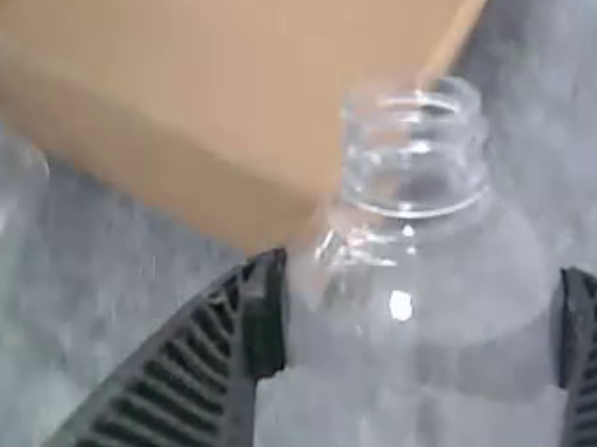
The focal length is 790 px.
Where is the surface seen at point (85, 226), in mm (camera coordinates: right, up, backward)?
(-60, 0, -241)

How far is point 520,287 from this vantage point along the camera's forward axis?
0.115m

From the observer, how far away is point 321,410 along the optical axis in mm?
124

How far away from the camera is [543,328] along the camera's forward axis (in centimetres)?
11.6

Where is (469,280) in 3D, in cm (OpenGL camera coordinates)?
(2.4, -0.8, -11.3)

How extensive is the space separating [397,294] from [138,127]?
0.363ft

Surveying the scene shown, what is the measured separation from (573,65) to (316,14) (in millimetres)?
100

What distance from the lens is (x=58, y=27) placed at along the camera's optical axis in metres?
0.267

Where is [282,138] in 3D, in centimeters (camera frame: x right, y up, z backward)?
(-0.5, 2.7, -25.8)

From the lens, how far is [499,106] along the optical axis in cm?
27.6

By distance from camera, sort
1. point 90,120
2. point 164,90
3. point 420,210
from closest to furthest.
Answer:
point 420,210, point 90,120, point 164,90

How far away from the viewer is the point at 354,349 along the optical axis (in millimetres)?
116

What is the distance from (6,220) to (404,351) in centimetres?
16.0

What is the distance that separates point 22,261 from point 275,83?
9.3 centimetres

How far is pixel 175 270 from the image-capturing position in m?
0.238

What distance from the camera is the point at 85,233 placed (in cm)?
24.0

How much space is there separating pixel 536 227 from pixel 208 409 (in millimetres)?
179

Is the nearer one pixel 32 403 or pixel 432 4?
pixel 32 403

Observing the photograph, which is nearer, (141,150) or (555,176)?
(141,150)

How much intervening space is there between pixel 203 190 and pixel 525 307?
0.388 feet

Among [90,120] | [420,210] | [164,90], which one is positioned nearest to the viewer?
[420,210]

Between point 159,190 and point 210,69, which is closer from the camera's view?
point 159,190

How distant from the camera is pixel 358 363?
4.60 inches
